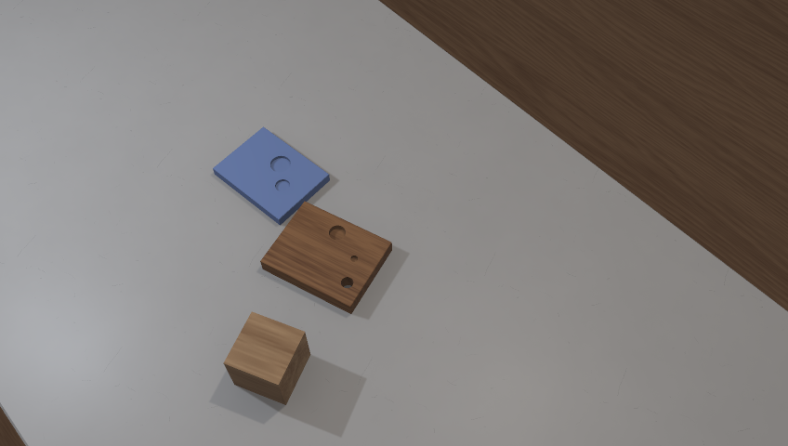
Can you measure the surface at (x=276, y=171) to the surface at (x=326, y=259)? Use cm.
12.8
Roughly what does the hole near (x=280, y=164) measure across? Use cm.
2.2
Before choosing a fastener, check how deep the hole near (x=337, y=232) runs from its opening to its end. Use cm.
0.6
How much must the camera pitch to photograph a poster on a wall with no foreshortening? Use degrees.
58
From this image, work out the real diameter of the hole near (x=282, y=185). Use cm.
1.6
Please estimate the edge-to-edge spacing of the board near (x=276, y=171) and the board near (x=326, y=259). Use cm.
0.7
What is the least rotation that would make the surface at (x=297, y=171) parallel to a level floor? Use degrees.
0
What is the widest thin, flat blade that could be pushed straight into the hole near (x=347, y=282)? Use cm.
1.2
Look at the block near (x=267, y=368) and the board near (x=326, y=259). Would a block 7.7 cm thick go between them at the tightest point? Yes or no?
no
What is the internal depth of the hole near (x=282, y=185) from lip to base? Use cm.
0.3
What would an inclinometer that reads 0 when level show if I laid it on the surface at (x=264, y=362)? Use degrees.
0
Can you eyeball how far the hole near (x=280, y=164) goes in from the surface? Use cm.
0.4
